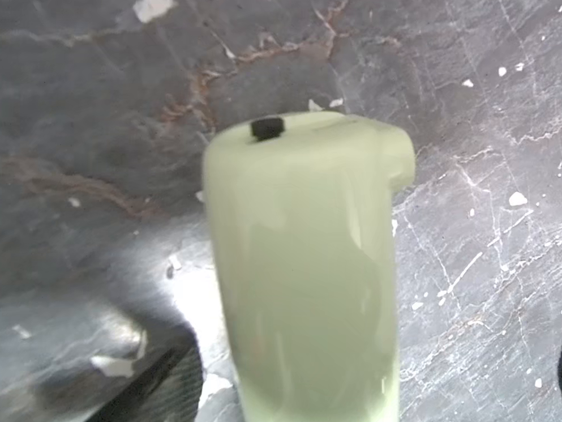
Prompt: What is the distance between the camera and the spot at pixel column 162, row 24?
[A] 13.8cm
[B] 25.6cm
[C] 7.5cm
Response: [C]

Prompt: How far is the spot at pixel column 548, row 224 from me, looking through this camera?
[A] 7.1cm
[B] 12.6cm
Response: [B]

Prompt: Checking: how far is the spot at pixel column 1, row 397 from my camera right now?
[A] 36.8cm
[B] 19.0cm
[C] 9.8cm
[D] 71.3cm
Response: [C]

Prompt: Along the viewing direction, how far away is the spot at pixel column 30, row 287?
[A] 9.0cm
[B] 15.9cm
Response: [A]

